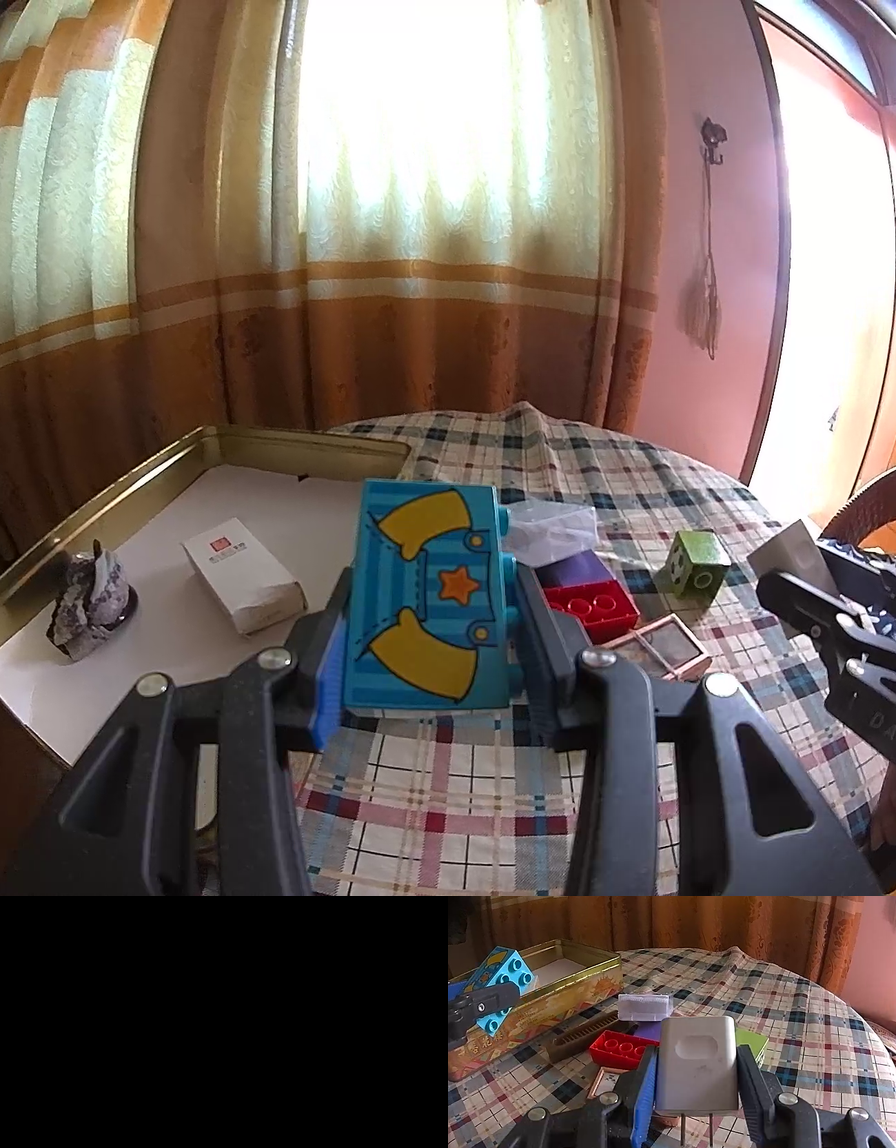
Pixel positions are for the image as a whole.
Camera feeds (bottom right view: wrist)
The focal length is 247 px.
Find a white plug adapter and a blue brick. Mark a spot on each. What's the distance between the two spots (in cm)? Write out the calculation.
White plug adapter: at (697, 1066), depth ≈ 10.4 cm
Blue brick: at (505, 976), depth ≈ 14.1 cm
Offset in the image plane ≈ 14.6 cm
Depth offset = 14.1 − 10.4 = 3.7 cm
Total distance = √(offset in the image plane² + depth offset²) = √(14.6² + 3.7²) = 15.1 cm
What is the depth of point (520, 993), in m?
0.16
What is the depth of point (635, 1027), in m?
0.28
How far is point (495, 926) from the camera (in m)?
1.07
